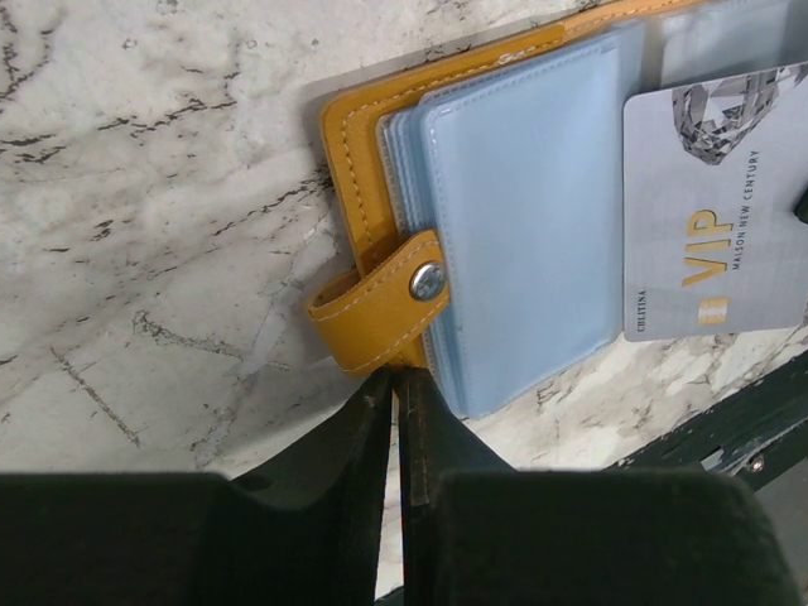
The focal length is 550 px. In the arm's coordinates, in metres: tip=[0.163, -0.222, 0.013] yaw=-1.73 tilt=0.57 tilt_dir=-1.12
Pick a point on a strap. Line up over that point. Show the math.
Strap: at (369, 316)
Spot straight below the gripper: (390, 369)
Gap right in the image ≈ -0.012 m
Gap up in the image ≈ 0.031 m
Image right, in the arm's axes = (cos(yaw), sin(yaw)) = (cos(-1.73), sin(-1.73)) = (-0.159, -0.987)
Image up, in the arm's axes = (-sin(yaw), cos(yaw)) = (0.987, -0.159)
Move = gap right × image right + gap up × image up = -0.012 × (-0.159, -0.987) + 0.031 × (0.987, -0.159) = (0.033, 0.007) m
New position = tip + move = (0.163, -0.222) + (0.033, 0.007) = (0.196, -0.215) m
Distance to move = √(0.033² + 0.007²) = 0.034 m
Lined up to begin with (within 0.02 m)? 0.034 ≥ 0.02, so no
